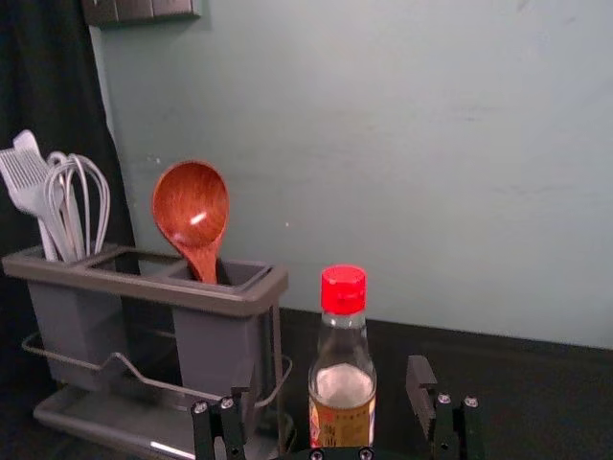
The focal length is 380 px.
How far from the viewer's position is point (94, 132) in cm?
86.5

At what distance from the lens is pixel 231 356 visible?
0.26m

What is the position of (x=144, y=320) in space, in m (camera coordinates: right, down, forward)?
(-0.231, 0.128, 0.536)

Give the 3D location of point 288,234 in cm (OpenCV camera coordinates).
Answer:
(-3.8, 0.8, 85.4)

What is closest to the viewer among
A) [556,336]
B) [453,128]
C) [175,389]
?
[175,389]

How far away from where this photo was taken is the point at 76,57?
81.5 centimetres

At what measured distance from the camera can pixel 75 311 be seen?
30.2cm

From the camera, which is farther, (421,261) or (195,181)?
(421,261)

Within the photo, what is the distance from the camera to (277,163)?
32.09 inches

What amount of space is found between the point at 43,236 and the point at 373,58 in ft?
2.01

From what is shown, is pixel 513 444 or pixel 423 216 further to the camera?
pixel 423 216

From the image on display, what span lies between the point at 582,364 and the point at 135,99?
95.3 centimetres

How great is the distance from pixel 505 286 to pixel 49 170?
77.3 cm

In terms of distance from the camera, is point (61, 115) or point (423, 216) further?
point (61, 115)

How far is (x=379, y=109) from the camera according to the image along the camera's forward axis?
0.73 meters

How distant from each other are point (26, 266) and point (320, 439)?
10.19 inches

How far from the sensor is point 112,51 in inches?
33.42

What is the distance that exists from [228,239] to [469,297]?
1.811 ft

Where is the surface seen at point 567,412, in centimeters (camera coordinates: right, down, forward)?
(25.1, 17.4, 35.8)

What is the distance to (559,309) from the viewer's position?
735 mm

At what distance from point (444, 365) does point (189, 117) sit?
0.72 metres

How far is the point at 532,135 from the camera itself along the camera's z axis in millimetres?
666

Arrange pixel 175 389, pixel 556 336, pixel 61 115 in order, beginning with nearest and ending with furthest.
pixel 175 389 < pixel 556 336 < pixel 61 115
